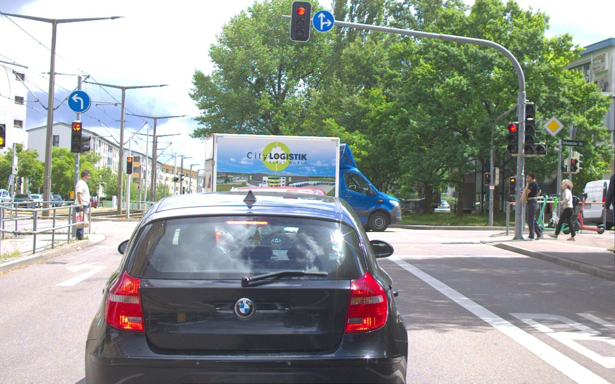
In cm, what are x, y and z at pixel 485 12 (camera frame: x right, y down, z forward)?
(999, -968, 6081)

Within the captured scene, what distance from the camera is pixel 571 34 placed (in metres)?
57.7

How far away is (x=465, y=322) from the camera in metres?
12.1

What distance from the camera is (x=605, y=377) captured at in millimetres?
8742

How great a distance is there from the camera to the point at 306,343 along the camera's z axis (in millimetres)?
5220

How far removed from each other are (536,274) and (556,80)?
40.2 metres

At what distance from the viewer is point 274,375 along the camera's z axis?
529cm

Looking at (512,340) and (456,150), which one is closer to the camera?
(512,340)

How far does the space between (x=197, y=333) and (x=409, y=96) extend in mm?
61231

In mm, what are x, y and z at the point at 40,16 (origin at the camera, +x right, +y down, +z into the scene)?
(-12698, -8198, 52690)

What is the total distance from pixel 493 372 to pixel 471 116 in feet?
158

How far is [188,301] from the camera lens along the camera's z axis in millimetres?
5251

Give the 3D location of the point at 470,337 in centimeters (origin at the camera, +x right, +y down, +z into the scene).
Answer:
(164, 148, 1095)

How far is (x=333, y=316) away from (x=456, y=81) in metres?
51.3

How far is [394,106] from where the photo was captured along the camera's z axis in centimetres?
6587

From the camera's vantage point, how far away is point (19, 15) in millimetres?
52756

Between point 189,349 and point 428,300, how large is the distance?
31.3 feet

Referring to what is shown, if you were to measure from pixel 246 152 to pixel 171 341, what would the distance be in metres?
32.3

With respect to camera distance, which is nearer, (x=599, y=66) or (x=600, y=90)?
(x=600, y=90)

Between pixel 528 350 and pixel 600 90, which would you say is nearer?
pixel 528 350

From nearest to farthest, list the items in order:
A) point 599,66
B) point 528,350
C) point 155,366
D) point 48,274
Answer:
point 155,366 → point 528,350 → point 48,274 → point 599,66

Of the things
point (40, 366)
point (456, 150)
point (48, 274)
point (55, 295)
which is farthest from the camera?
point (456, 150)

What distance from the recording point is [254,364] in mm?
5266
